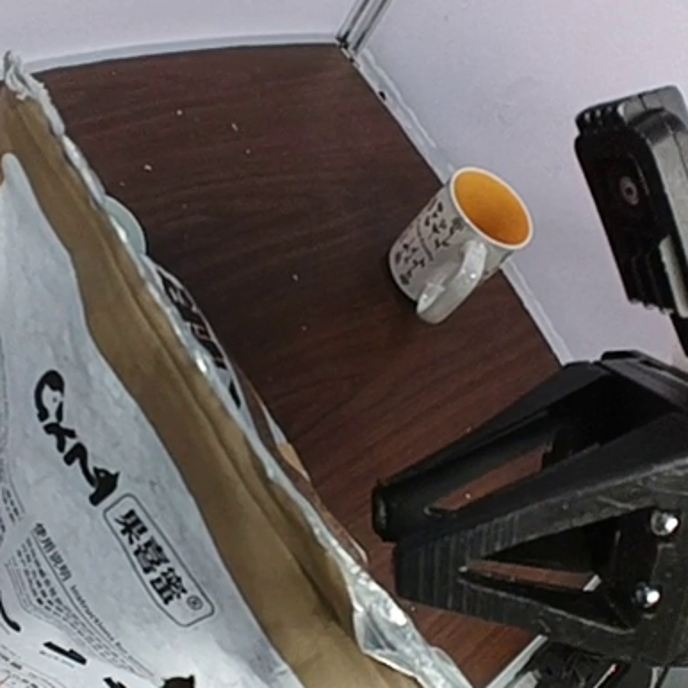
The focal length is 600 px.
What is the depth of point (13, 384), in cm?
16.9
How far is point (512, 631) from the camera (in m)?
0.489
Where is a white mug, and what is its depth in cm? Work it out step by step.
Pixel: (423, 266)
Endpoints: (406, 293), (511, 188)
Apparent size = √((511 − 406)² + (293 − 188)²) = 148 px
Actual size ≈ 13.9 cm
Distance = focal length × actual size / apparent size = 600 × 13.9 / 148 = 56.4 cm
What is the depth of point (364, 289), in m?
0.557
